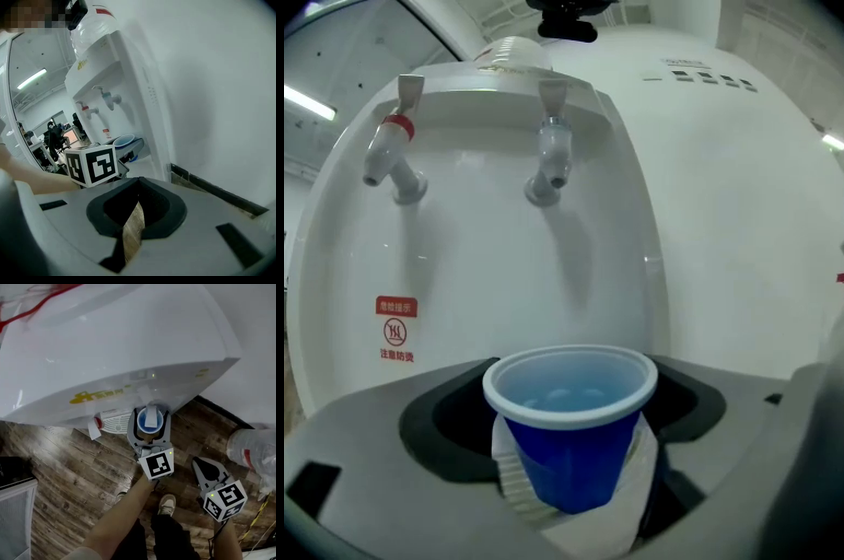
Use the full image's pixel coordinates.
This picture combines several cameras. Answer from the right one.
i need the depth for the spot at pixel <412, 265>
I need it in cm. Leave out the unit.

10.3

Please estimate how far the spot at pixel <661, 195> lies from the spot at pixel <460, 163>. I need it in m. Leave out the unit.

0.431

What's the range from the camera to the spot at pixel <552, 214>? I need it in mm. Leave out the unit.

131

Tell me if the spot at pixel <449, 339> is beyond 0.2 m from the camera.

no

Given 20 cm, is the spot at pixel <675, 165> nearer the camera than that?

no

